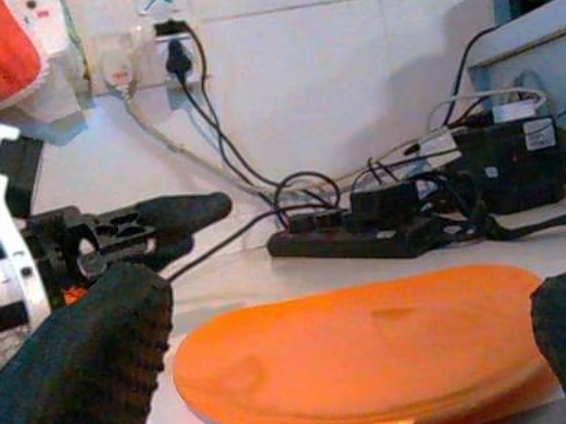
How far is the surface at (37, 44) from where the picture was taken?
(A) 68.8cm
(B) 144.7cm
A
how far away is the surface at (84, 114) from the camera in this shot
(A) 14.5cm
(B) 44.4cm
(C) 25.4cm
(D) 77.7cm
D
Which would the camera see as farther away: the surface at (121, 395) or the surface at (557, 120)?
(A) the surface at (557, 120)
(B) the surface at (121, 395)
A
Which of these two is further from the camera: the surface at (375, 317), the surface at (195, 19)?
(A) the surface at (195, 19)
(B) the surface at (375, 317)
A
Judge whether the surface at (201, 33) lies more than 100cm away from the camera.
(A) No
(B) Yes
A
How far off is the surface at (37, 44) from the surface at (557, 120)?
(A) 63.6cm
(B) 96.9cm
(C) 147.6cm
A
